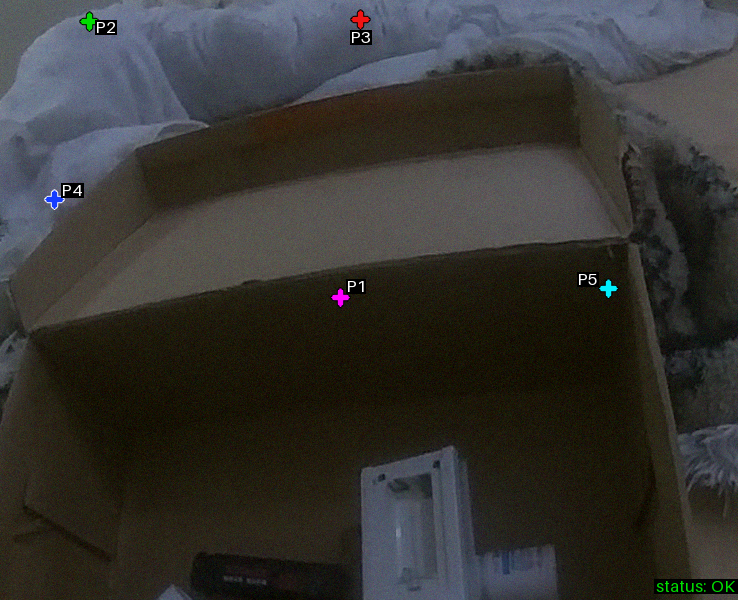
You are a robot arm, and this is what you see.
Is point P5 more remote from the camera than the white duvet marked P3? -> No.
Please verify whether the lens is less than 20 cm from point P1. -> No.
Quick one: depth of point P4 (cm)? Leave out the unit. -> 59.5
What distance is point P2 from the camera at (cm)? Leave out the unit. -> 75.5
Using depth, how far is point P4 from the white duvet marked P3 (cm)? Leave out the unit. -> 58.5
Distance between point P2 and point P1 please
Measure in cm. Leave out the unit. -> 66.8
